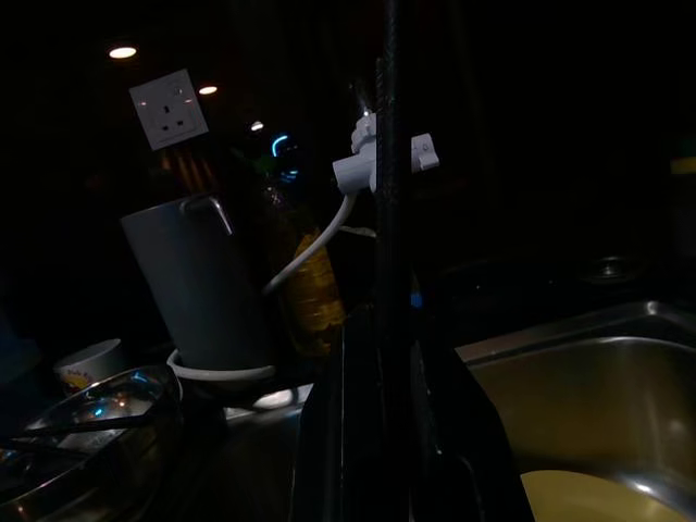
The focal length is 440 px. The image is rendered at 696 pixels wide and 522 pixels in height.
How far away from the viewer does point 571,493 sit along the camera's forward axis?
0.457 metres

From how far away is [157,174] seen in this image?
1.921ft

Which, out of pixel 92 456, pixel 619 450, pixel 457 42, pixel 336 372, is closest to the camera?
pixel 336 372

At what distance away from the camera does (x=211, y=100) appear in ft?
1.843

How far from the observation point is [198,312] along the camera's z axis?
1.635 ft

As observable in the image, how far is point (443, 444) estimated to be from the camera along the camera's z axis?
62 millimetres

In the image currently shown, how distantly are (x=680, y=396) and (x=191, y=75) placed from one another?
2.127 feet

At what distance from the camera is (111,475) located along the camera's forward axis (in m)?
0.311

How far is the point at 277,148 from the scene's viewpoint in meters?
0.562

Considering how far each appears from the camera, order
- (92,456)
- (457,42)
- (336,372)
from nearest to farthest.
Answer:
(336,372)
(92,456)
(457,42)

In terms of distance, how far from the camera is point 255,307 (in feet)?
1.742

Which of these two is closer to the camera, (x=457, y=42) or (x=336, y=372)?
(x=336, y=372)

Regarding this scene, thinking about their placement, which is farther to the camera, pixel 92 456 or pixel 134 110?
pixel 134 110

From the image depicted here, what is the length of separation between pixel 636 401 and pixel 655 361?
4.7cm

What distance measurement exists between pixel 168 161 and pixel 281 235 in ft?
0.607

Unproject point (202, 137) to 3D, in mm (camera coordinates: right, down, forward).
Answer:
(-186, -148, 571)

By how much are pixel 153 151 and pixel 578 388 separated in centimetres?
59.2

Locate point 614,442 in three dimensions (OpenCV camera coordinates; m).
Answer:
(0.291, 0.206, 0.459)

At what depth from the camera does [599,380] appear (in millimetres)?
456

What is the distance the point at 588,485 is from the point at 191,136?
0.627 m

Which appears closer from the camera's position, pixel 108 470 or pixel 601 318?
pixel 108 470

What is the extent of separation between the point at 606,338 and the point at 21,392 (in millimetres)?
699

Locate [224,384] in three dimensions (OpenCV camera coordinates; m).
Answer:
(-0.139, 0.156, 0.502)
